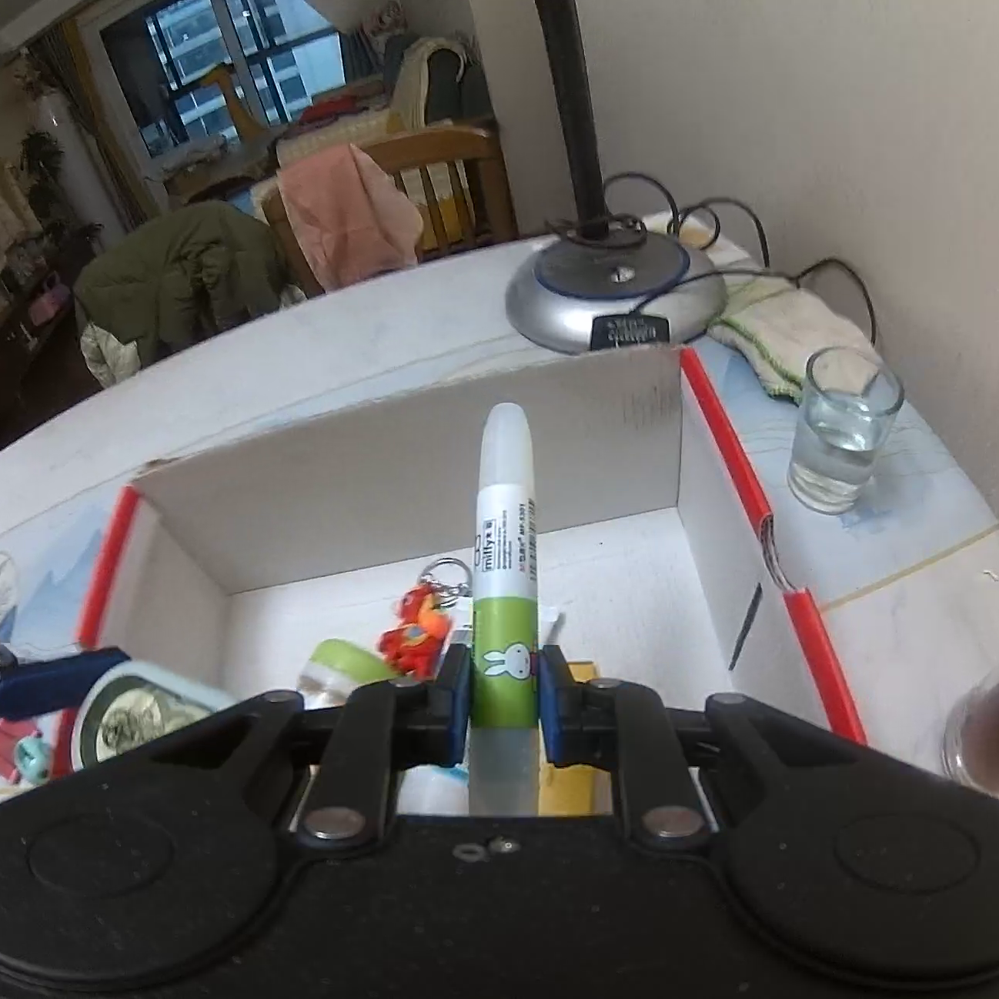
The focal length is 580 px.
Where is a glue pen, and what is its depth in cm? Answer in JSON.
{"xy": [502, 580], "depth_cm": 13.9}
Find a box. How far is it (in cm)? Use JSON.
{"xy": [246, 552], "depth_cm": 29.9}
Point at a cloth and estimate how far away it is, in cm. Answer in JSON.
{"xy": [357, 229], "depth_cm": 95.8}
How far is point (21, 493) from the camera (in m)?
0.478
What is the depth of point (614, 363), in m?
0.232
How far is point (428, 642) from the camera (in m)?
0.270
